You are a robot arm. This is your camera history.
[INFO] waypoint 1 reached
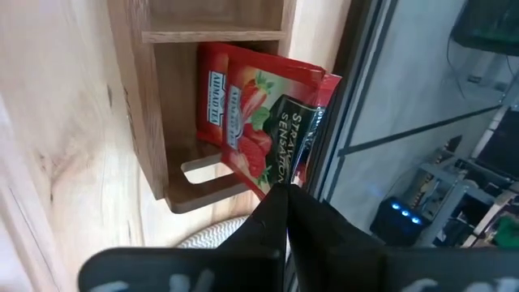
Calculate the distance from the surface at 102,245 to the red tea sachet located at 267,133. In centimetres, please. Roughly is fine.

16 centimetres.

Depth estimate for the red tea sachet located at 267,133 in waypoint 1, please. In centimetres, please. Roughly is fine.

12 centimetres.

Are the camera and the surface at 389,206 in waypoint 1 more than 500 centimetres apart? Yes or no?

No.

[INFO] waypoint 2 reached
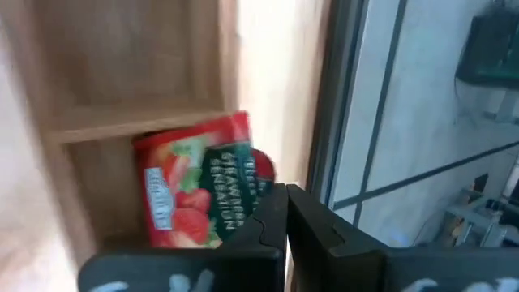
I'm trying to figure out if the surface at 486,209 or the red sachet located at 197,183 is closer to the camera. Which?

The red sachet located at 197,183.

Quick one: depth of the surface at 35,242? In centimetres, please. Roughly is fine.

14 centimetres.

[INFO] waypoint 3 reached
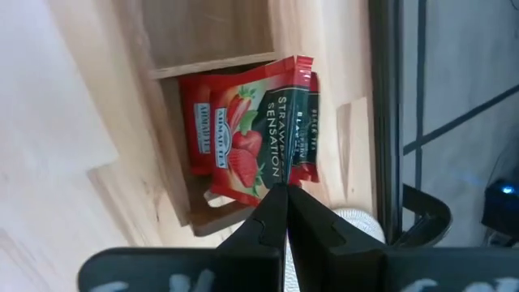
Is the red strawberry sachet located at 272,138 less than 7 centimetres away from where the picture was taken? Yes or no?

No.

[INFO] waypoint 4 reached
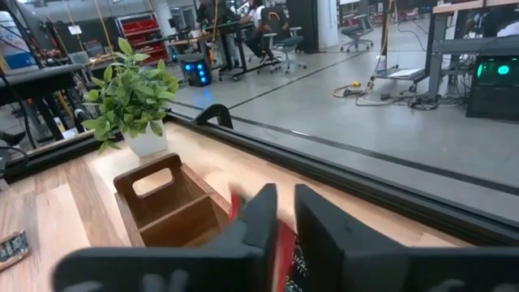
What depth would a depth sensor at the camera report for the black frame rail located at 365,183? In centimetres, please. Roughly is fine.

27 centimetres.

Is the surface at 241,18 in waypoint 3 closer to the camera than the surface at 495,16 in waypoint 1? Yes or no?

Yes.

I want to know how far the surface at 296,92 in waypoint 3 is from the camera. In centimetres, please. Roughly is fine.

11 centimetres.

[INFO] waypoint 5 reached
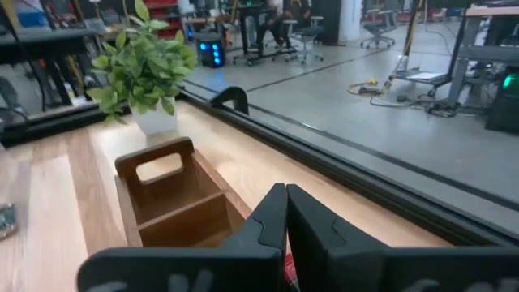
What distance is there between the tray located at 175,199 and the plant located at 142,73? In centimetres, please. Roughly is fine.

20 centimetres.

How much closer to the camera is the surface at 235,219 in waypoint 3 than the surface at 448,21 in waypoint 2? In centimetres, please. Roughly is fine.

161 centimetres.

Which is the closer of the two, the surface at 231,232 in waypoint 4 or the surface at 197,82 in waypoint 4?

The surface at 231,232 in waypoint 4.

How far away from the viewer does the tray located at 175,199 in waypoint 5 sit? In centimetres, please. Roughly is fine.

26 centimetres.

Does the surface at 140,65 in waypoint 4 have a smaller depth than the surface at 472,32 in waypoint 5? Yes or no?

Yes.

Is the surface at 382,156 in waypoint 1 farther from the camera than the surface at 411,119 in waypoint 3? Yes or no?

Yes.

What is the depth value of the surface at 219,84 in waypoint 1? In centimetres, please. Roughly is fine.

15 centimetres.

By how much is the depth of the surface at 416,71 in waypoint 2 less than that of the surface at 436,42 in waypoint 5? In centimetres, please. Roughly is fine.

119 centimetres.

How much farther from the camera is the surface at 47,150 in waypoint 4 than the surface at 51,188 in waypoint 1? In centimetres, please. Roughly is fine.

37 centimetres.

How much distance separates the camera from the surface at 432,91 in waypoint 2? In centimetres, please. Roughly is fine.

192 centimetres.

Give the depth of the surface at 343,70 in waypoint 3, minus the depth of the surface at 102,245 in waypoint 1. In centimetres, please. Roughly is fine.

4 centimetres.

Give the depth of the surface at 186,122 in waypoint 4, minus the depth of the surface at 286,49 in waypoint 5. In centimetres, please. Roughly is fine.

-412 centimetres.

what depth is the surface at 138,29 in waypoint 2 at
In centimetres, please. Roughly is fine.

13 centimetres.

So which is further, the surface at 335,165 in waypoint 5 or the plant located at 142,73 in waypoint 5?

The plant located at 142,73 in waypoint 5.

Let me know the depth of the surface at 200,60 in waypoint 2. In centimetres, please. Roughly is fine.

15 centimetres.

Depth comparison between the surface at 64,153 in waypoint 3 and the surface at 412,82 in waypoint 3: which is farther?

The surface at 412,82 in waypoint 3.

